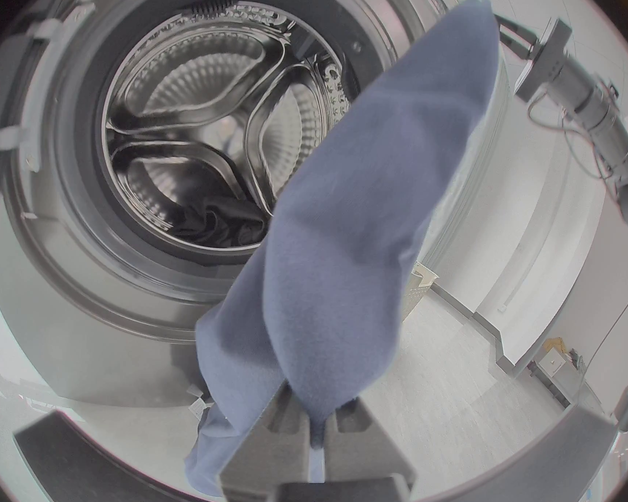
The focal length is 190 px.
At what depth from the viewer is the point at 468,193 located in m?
1.573

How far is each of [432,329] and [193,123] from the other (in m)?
1.475

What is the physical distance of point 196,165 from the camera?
1.084ft

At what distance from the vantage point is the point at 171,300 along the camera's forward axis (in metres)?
0.158

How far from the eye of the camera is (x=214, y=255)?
0.215m

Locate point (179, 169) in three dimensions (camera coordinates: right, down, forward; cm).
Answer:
(-27.3, -17.0, 31.8)

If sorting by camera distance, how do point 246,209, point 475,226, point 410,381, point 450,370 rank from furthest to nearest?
point 475,226
point 450,370
point 410,381
point 246,209

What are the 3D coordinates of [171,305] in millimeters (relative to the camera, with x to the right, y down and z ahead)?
(-146, 54, 159)

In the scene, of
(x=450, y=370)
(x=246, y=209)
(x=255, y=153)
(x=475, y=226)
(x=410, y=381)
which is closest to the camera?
(x=246, y=209)

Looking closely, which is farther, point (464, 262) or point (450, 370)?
point (464, 262)

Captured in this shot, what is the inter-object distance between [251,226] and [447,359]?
1.144 m

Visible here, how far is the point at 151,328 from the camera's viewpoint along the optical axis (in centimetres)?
15.5

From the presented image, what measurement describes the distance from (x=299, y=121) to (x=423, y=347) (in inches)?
42.64

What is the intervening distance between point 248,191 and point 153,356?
1.214 ft

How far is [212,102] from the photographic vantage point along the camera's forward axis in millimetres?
281

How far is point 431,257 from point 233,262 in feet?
6.804

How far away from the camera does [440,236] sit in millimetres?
1639

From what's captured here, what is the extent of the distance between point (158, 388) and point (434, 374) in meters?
0.960

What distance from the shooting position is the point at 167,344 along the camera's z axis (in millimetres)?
174

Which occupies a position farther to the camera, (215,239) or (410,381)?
(410,381)

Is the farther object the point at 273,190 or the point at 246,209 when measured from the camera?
the point at 273,190

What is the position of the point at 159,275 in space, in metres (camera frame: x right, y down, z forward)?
(-0.145, 0.022, 0.145)

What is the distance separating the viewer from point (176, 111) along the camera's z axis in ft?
0.851
